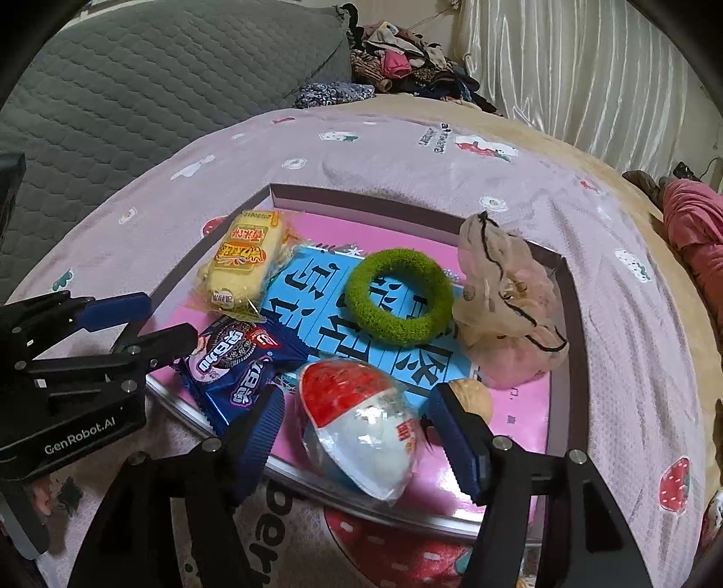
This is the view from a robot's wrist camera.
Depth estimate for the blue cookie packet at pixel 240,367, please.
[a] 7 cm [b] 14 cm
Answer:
[b]
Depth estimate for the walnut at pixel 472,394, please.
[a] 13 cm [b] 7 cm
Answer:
[a]
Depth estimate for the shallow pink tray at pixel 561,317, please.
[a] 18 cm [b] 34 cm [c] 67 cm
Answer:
[a]
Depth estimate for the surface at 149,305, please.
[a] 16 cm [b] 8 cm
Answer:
[a]
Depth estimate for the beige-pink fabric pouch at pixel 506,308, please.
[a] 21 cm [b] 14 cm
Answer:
[b]
